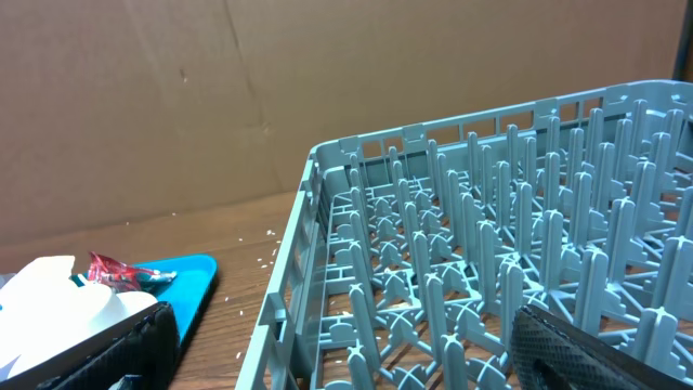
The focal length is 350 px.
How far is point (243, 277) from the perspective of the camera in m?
0.435

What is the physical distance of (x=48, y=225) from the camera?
2.247 feet

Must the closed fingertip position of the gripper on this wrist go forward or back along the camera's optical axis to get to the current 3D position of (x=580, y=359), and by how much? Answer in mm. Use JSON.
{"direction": "back", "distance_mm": 27}

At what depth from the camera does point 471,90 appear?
1.847ft

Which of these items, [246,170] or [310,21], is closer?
[310,21]

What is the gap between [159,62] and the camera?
21.43 inches

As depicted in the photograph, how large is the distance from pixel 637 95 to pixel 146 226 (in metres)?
0.786

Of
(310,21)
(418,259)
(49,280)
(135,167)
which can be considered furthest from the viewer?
(135,167)

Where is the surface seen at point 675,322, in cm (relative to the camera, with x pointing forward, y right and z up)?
(18.5, 17.6, -6.8)

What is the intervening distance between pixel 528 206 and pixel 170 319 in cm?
33.4

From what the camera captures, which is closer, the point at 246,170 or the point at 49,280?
the point at 49,280

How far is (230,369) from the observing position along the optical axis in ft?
1.030

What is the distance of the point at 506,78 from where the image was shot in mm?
554

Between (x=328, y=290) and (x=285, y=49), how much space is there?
1.214 ft

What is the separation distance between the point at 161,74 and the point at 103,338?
58.1 cm

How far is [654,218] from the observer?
0.357 metres

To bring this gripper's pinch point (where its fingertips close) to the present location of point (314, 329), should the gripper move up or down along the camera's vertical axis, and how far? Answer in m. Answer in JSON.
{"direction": "down", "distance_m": 0.082}

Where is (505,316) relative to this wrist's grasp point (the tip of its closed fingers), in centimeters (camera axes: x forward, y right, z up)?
(16.1, 11.9, -5.5)

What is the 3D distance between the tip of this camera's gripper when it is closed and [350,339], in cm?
22.1

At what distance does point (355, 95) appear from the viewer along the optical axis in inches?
22.38

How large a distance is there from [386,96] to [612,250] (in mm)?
378

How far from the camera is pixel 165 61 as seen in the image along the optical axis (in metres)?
0.544

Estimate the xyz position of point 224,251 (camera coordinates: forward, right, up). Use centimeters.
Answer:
(50.2, -17.0, -8.3)

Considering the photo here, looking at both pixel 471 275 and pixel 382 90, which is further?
pixel 382 90

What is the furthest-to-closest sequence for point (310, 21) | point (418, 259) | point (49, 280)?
point (310, 21) > point (49, 280) > point (418, 259)

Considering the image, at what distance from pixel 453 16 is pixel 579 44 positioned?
0.203m

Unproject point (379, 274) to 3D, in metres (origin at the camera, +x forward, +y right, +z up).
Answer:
(0.371, 0.038, -0.086)
